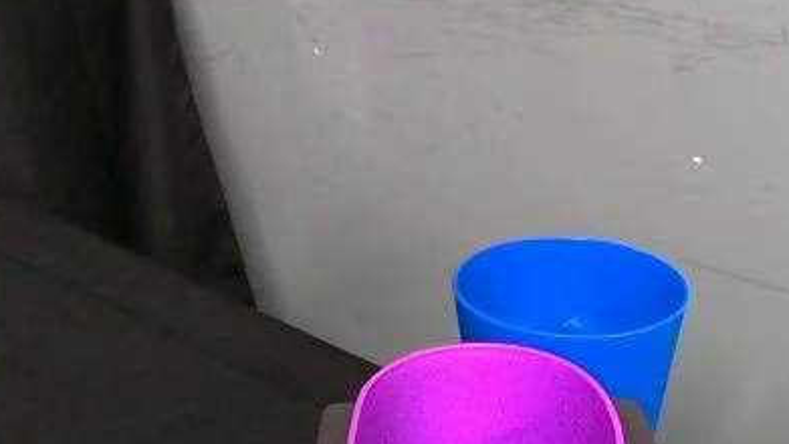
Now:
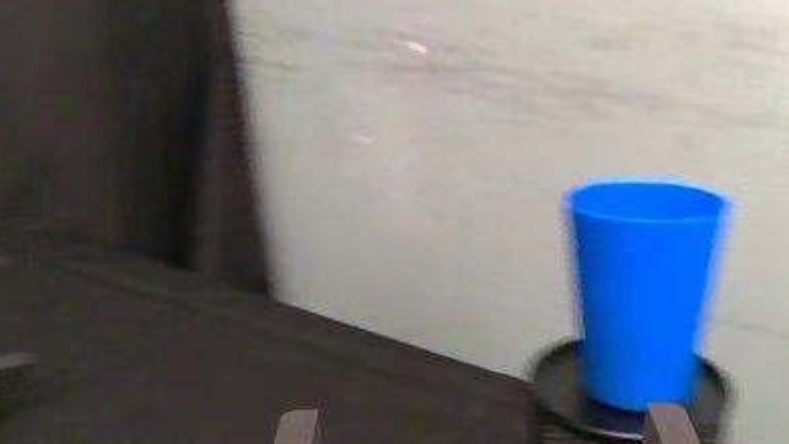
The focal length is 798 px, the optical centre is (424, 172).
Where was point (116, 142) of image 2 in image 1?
[31, 74]
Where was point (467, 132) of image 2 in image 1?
[426, 45]
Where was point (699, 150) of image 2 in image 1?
[697, 73]
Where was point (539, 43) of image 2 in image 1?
out of view
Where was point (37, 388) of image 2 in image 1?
out of view
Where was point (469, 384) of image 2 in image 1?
hidden
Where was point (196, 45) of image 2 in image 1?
out of view
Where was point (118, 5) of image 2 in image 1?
out of view
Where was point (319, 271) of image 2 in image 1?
[286, 193]
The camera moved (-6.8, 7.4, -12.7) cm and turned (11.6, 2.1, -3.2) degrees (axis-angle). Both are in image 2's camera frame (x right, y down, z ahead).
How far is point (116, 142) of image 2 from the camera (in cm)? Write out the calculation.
Match in image 1: (31, 74)
Lens distortion: small
Without the rotation = (31, 74) rotated by (-11.6, -2.1, 3.2) degrees = (-1, 213)
Shift in x = -1 - 116 = -117 px
Pixels from centre = -1 - 424 = -425 px
Depth = (focal length * move right - pixels from centre * move ahead) / shift = (798 * (-6.8) - (-425) * (-12.7)) / (-117) = (-5426.4 - 5397.5) / (-117) = -10823.9 / (-117) = 92.5 cm
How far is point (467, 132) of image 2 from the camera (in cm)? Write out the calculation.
Match in image 1: (426, 45)
Lens distortion: small
Without the rotation = (426, 45) rotated by (-11.6, -2.1, 3.2) degrees = (399, 207)
Shift in y = 207 - 132 = 75 px
Pixels from centre = 207 - 172 = 35 px
Depth = (focal length * move down - pixels from centre * move ahead) / shift = (798 * 7.4 - 35 * (-12.7)) / 75 = (5905.2 - (-444.5)) / 75 = 6349.7 / 75 = 84.7 cm
